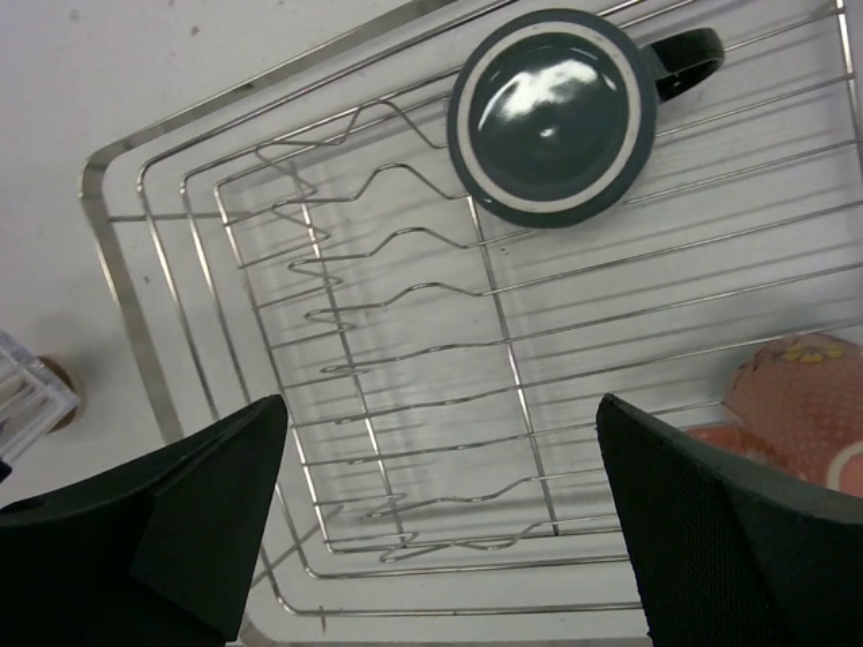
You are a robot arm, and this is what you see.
Determine how far the end effector tips are from the mug seen at (556, 97).

About 5.1in straight-line.

